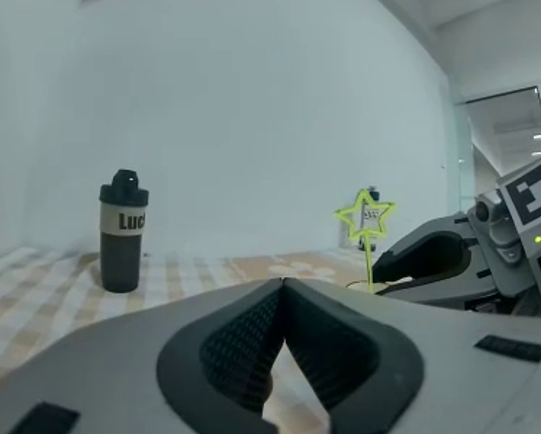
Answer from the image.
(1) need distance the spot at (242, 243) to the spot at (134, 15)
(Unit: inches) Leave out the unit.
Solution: 31.0
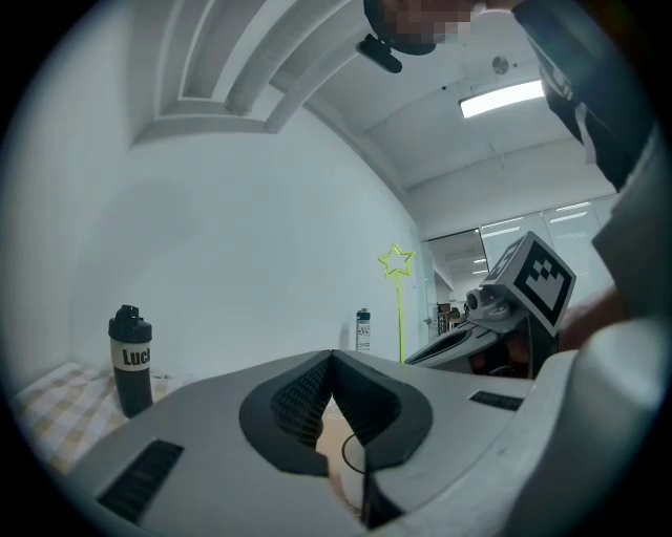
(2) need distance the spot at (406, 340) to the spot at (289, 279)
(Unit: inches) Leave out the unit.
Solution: 53.1
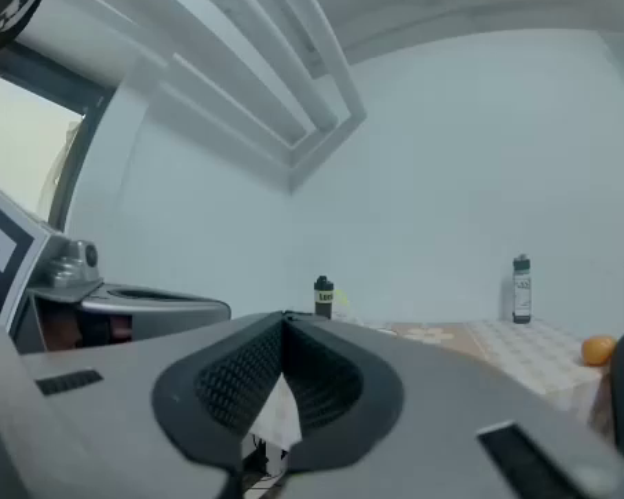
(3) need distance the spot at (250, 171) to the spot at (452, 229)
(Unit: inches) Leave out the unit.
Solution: 39.7
